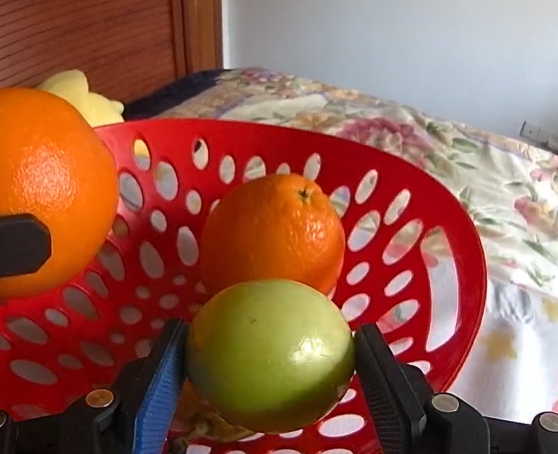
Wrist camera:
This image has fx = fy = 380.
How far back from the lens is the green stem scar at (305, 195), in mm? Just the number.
176
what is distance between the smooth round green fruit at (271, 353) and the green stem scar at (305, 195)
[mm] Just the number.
96
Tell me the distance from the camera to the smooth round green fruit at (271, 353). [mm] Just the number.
94
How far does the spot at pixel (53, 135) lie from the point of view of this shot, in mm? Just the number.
100
